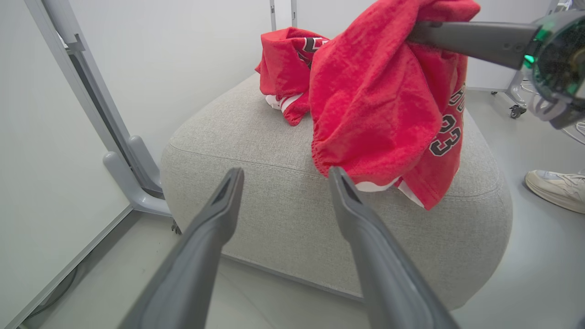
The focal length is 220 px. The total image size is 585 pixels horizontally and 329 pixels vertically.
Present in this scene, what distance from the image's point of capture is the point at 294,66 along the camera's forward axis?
304mm

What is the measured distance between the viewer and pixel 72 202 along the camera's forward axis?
47.4 centimetres

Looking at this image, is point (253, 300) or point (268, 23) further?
point (268, 23)

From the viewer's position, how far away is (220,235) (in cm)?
8.1

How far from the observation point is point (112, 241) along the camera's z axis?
0.608m

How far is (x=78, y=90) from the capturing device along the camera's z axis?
18.18 inches

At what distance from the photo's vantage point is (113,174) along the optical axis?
0.556 m

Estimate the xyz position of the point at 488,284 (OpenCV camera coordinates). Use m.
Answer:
(0.419, 0.273, 0.456)

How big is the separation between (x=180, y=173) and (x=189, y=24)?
0.620 meters

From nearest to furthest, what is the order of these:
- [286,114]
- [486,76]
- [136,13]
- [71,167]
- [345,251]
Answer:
[345,251], [286,114], [71,167], [136,13], [486,76]

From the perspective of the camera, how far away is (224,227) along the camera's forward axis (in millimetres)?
83

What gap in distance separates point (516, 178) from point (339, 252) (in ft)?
2.537

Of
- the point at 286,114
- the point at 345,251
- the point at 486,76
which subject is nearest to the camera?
the point at 345,251

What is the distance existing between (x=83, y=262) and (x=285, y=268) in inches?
22.40

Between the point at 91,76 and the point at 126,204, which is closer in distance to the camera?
the point at 91,76

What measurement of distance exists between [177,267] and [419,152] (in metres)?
0.155

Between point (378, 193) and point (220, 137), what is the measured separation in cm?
25.0

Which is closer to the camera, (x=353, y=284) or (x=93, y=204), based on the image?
(x=353, y=284)

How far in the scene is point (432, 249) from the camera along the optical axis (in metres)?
0.256

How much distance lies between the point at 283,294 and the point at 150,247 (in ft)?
1.268

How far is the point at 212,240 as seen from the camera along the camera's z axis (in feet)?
0.241

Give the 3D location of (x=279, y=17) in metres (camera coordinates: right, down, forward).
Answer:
(-0.080, -0.850, 1.334)

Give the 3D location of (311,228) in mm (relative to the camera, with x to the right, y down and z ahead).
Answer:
(26, 97, 305)
